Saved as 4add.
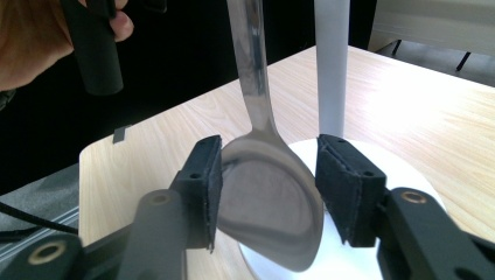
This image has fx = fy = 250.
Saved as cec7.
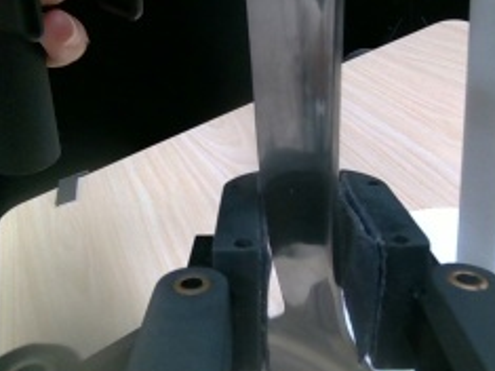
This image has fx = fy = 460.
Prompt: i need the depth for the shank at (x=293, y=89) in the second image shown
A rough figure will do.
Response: 9cm.

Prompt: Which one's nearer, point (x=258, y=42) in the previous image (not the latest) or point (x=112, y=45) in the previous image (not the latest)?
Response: Point (x=258, y=42) in the previous image (not the latest).

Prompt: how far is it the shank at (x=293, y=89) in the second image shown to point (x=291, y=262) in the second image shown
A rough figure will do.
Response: 4cm.

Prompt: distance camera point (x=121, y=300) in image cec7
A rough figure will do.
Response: 35cm.

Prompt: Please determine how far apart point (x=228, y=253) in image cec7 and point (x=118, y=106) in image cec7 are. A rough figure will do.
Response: 115cm.

